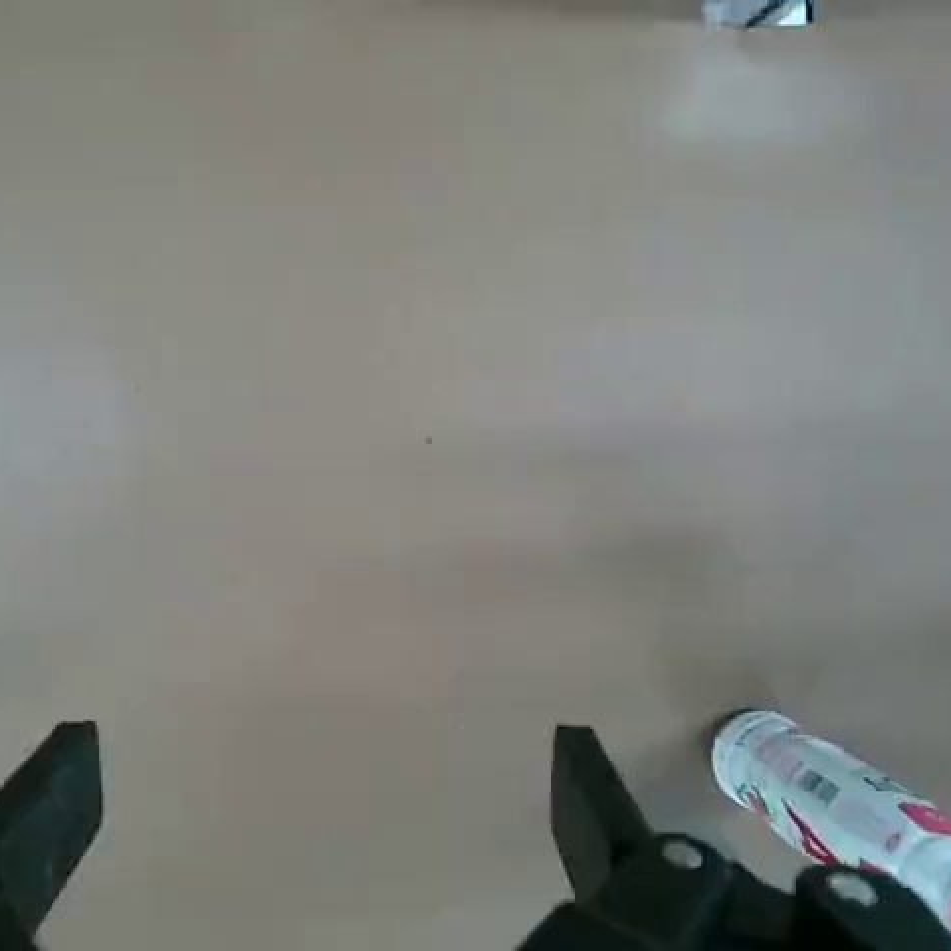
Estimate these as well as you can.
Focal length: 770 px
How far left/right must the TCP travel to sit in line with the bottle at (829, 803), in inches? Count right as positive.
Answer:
10.4
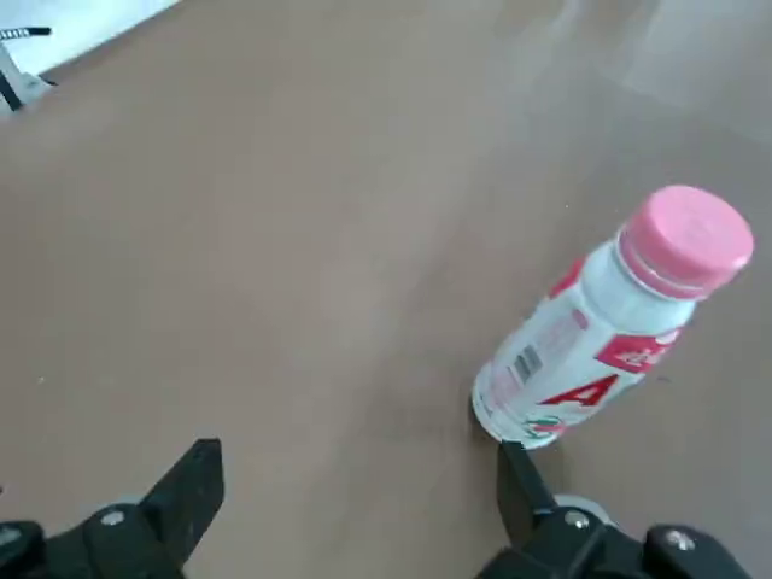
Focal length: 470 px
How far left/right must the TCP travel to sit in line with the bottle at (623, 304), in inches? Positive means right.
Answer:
4.0
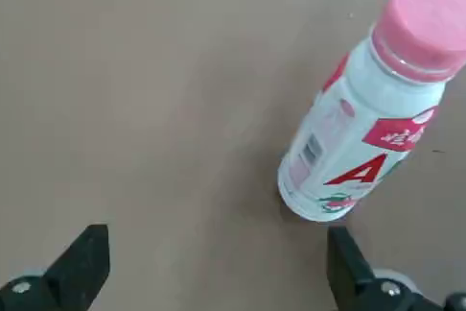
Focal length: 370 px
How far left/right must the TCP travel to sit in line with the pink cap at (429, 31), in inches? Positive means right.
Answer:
3.2
